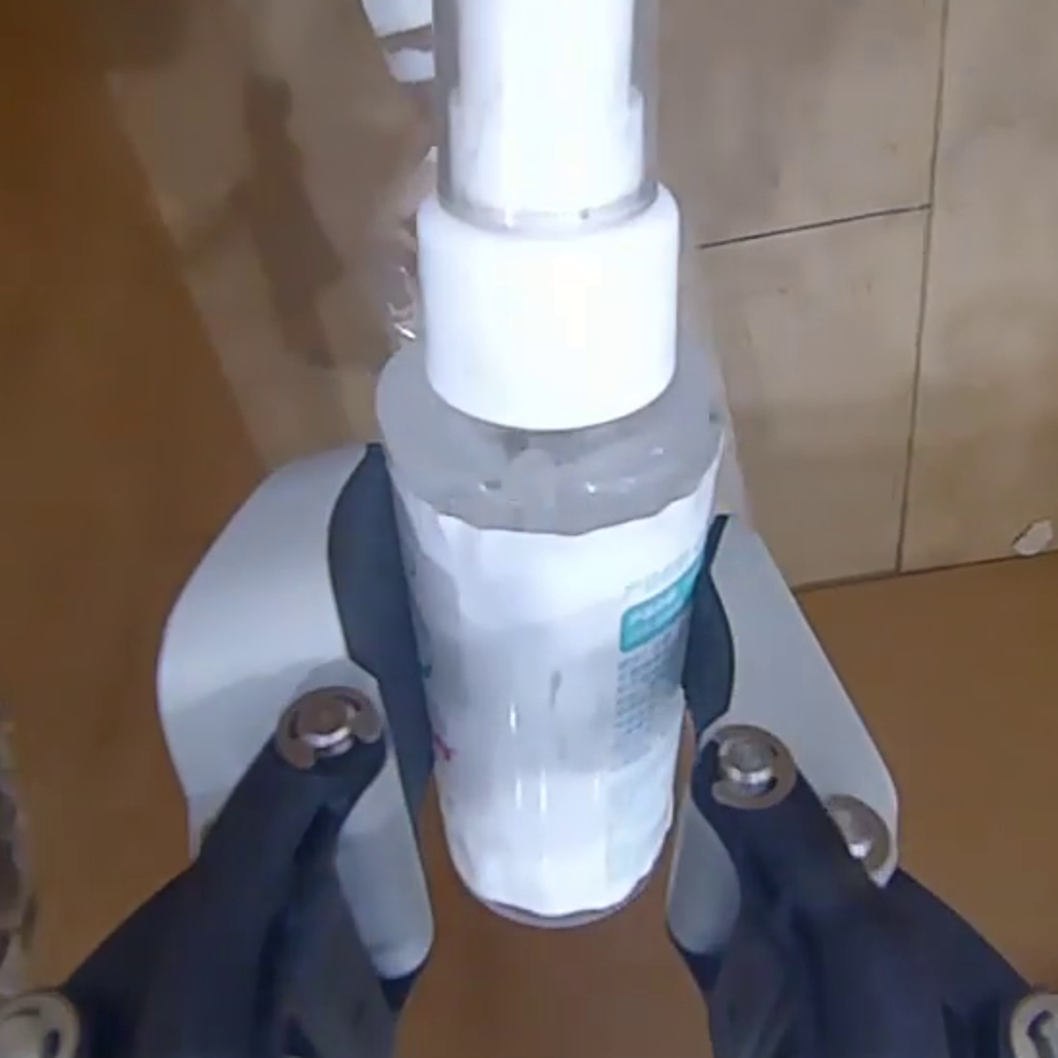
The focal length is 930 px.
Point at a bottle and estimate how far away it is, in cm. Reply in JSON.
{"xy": [548, 415], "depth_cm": 9.3}
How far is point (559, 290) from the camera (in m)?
0.087
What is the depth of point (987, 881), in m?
0.197
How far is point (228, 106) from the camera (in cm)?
19.3
